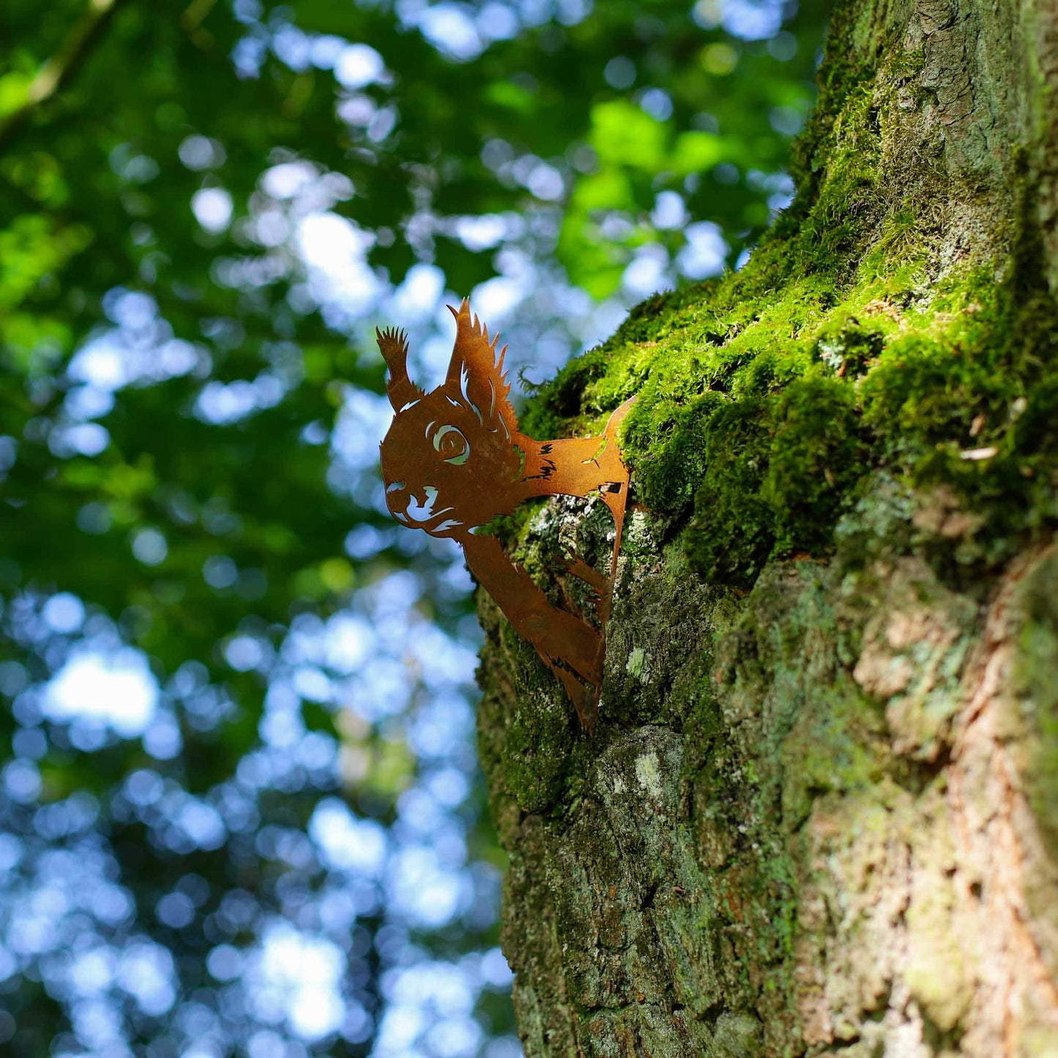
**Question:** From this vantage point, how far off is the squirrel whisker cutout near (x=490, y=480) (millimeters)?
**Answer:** 658 mm.

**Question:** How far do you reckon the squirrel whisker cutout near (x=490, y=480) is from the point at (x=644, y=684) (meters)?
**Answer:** 0.111 m.

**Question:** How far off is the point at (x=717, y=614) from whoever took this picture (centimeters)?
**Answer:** 61.7 cm.

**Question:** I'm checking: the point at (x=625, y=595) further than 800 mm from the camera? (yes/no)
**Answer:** No.

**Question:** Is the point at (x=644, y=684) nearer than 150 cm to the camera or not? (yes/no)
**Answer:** Yes.

